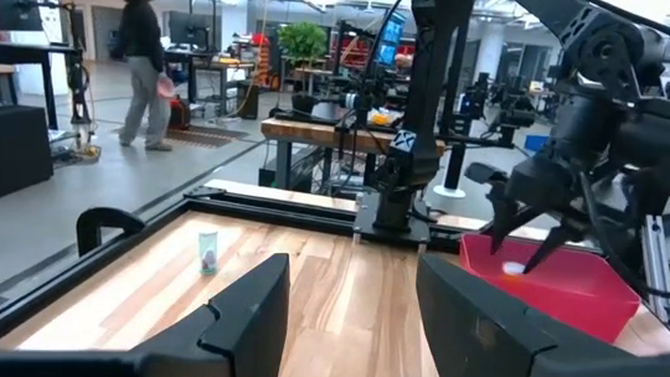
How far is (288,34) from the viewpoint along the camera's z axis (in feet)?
6.073

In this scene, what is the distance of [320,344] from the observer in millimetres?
426

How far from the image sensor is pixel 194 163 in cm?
397.4

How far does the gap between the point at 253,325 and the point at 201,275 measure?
19.76 inches

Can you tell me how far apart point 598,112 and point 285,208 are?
0.507 meters

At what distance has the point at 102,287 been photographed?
48.2 centimetres

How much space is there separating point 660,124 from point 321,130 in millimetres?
1203

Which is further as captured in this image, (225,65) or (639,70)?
(225,65)

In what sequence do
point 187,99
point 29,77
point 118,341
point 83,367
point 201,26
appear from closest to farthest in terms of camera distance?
point 83,367, point 118,341, point 29,77, point 201,26, point 187,99

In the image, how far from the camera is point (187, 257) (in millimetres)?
576

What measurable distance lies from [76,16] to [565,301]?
4.785 m

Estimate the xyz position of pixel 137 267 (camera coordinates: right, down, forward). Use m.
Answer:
(-0.268, 0.107, 0.531)

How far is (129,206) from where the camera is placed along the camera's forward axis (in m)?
2.822

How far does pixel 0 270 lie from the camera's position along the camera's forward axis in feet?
6.296

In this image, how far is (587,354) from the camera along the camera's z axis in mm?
59

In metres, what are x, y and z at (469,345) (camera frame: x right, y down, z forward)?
(0.026, 0.031, 0.078)

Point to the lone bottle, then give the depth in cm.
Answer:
[209,251], 52.9 cm

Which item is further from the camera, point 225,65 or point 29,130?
point 225,65
